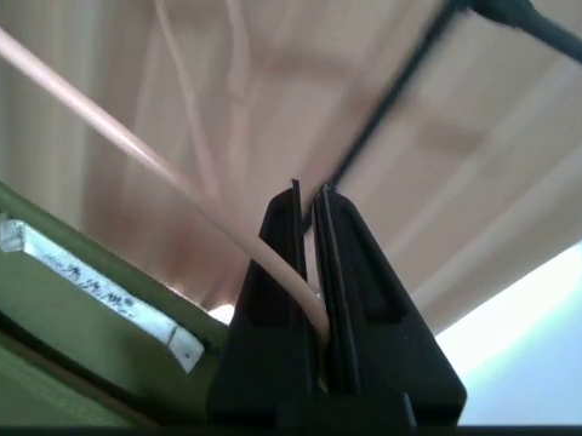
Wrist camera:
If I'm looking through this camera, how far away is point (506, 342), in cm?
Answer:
106.1 cm
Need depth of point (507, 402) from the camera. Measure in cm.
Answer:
103.4 cm
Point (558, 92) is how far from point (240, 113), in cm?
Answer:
61.3 cm
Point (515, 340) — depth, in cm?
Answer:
103.8 cm
